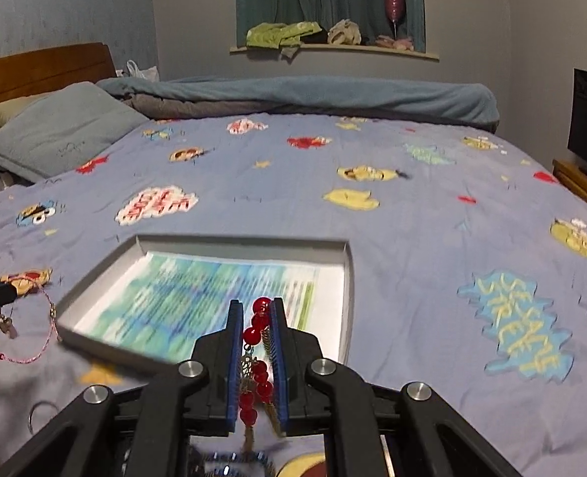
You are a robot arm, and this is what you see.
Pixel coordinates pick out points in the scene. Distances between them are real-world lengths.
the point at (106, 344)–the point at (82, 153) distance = 0.846 meters
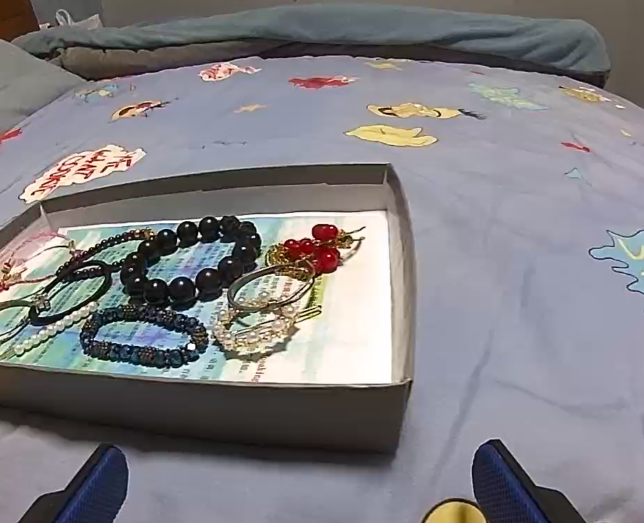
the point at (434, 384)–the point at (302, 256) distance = 0.110 meters
